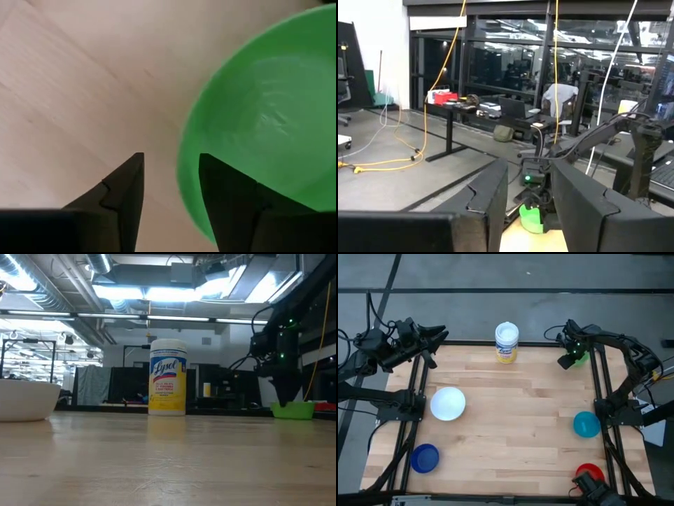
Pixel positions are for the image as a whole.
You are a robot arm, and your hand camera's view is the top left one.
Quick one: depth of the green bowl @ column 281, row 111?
Somewhere near 13.8 cm.
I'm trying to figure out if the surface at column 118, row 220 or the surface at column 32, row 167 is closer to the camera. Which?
Looks like the surface at column 118, row 220.
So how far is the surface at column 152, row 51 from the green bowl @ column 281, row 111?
roughly 8.3 cm
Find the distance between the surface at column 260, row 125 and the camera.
Roughly 14.0 cm.
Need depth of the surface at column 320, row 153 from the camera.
Estimated at 14.7 cm.
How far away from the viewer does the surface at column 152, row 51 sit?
It's 12.8 cm away.
